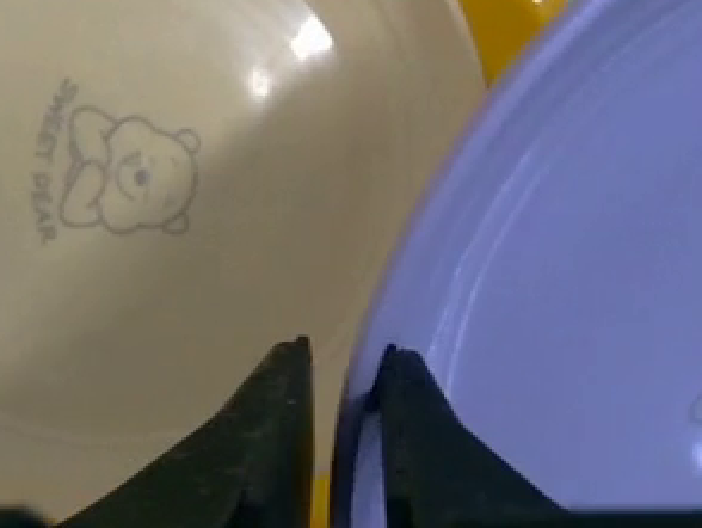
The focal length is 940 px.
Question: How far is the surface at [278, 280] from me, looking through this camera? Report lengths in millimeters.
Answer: Looks like 270 mm.

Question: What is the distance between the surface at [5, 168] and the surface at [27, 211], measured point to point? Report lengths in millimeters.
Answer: That's roughly 13 mm.

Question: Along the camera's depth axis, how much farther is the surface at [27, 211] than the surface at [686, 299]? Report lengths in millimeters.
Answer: The surface at [27, 211] sits 88 mm further back.

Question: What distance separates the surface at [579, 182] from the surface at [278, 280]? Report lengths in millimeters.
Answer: Best guess: 134 mm.

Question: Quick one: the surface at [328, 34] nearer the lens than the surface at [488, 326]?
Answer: No

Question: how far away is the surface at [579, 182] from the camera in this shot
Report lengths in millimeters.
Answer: 150 mm, roughly.

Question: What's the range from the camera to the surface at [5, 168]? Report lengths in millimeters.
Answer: 256 mm, roughly.

